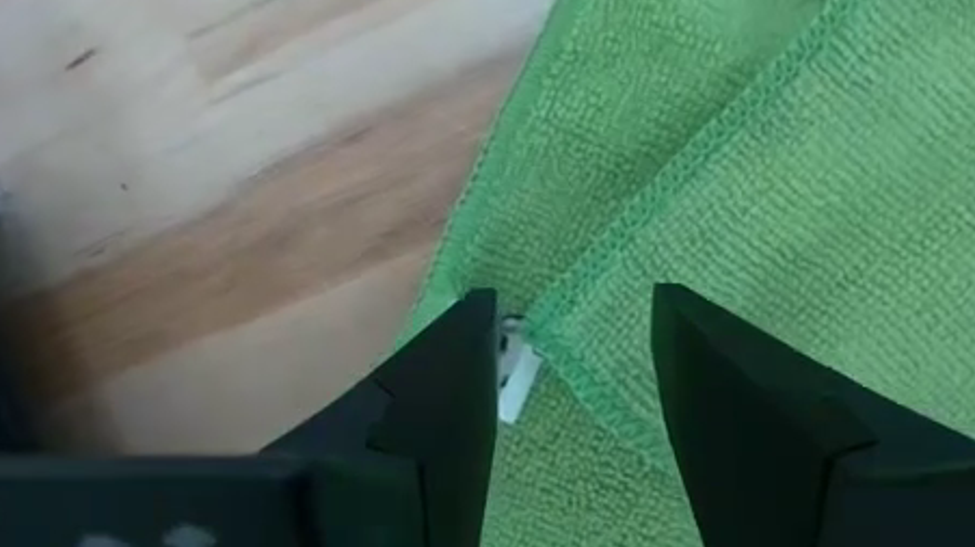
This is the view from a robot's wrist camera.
1. Tool tip moves 10mm along its heading. Still short of the towel at (x=842, y=124) afterwards? Answer yes or no.
Yes.
2. Quick one: lateral offset from the jaws to the towel at (x=842, y=124)? Roughly is fine.
Right by 51mm.
3. Estimate the vertical offset, in the gripper's own frame, from the end-effector axis to the towel at (x=842, y=124). Roughly is fine.
Up by 24mm.
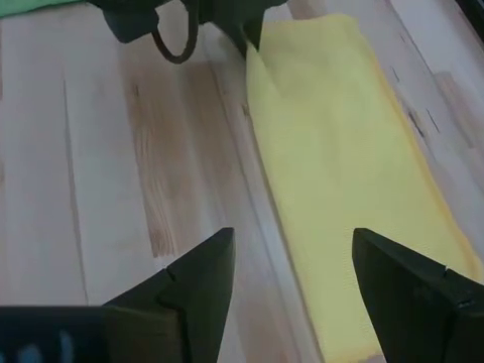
4. Tool tip moves 70mm along its heading. Still short of the yellow towel at (x=350, y=179) afterwards? Answer yes or no.
Yes.
5. Quick one: lateral offset from the jaws to the yellow towel at (x=350, y=179)? Roughly is fine.
Right by 63mm.
